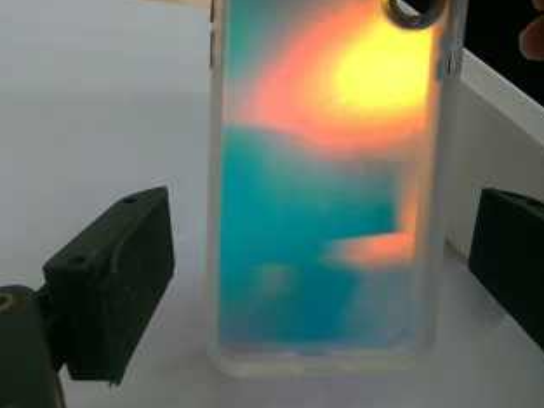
Give a pixel on the case, and its distance along the optical axis in cm.
(324, 169), 11 cm

how far is it the spot at (490, 261) to the spot at (353, 158)
I need it in cm. Round it.
4

What's the distance from my viewpoint to the spot at (238, 219) (cm)? Round it.
11

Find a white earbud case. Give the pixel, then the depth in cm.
no white earbud case in view

